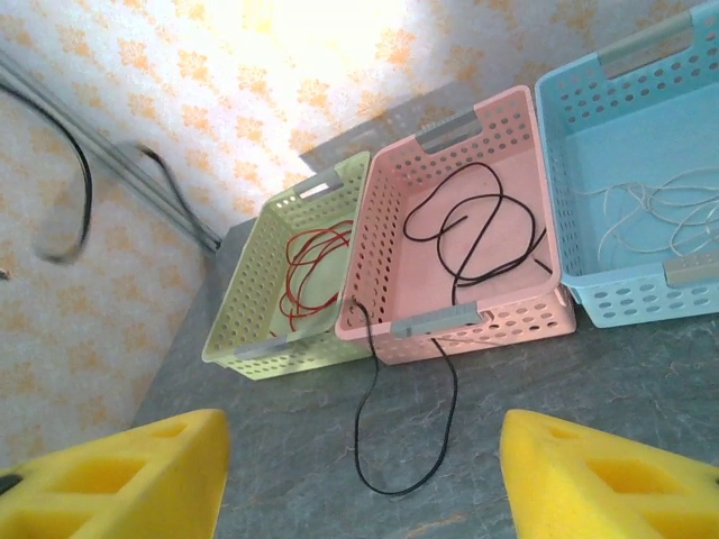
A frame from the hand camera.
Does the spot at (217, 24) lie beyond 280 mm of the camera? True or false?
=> True
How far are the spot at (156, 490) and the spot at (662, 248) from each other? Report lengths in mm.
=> 421 mm
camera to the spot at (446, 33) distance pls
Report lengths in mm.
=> 557 mm
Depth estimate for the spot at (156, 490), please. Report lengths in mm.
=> 64 mm
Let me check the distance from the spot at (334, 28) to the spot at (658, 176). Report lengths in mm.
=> 427 mm
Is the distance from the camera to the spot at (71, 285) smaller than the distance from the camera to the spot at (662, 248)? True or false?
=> False
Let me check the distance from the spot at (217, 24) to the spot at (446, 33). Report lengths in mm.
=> 315 mm
